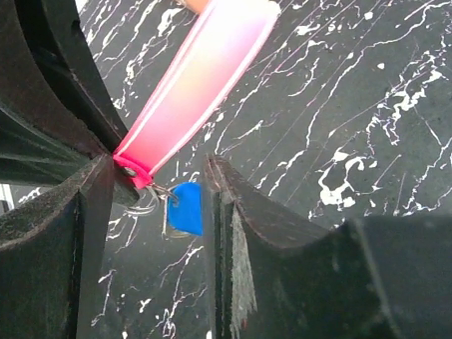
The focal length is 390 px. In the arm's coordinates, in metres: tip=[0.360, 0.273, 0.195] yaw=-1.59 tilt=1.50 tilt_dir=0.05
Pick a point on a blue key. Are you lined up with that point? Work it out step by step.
Blue key: at (184, 211)
Where the gripper would land, going straight down: (156, 159)
Offset right in the image ~ -0.014 m, after correcting for the viewing angle (in raw pixels, the point is right of the landing spot)
Offset up in the image ~ -0.008 m
Image right, in the arm's axes = (cos(yaw), sin(yaw)) = (cos(-1.59), sin(-1.59)) = (-0.019, -1.000)
Image up, in the arm's axes = (-sin(yaw), cos(yaw)) = (1.000, -0.019)
Move = offset right * image right + offset up * image up = -0.014 * (-0.019, -1.000) + (-0.008) * (1.000, -0.019) = (-0.008, 0.014) m
New position = tip + move = (0.360, 0.273) + (-0.008, 0.014) = (0.352, 0.287) m
Length of the move = sqrt((-0.008)**2 + 0.014**2) = 0.016 m
Lined up (within 0.02 m)? 0.016 < 0.02, so yes
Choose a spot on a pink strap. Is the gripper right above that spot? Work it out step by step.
Pink strap: at (232, 27)
Where the gripper would land, going straight down: (156, 159)
Offset right in the image ~ 0.052 m
Offset up in the image ~ 0.018 m
Image right, in the arm's axes = (cos(yaw), sin(yaw)) = (cos(-1.59), sin(-1.59)) = (-0.019, -1.000)
Image up, in the arm's axes = (-sin(yaw), cos(yaw)) = (1.000, -0.019)
Move = offset right * image right + offset up * image up = 0.052 * (-0.019, -1.000) + 0.018 * (1.000, -0.019) = (0.017, -0.052) m
New position = tip + move = (0.360, 0.273) + (0.017, -0.052) = (0.377, 0.221) m
Length of the move = sqrt(0.017**2 + (-0.052)**2) = 0.055 m
Lined up (within 0.02 m)? 0.055 >= 0.02, so no
